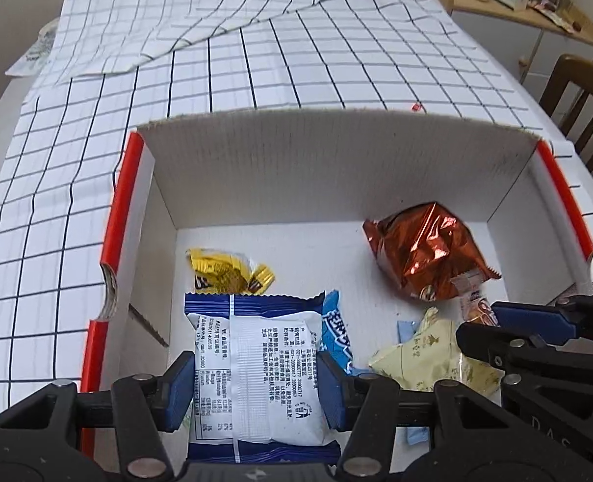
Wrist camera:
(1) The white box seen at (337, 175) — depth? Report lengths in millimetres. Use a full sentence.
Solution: Relative to the camera, the white box seen at (337, 175) sits at a depth of 255 mm.
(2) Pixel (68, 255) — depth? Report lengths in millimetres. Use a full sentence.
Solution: Relative to the camera, pixel (68, 255) sits at a depth of 275 mm.
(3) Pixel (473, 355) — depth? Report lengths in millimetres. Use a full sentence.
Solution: Relative to the camera, pixel (473, 355) sits at a depth of 165 mm.
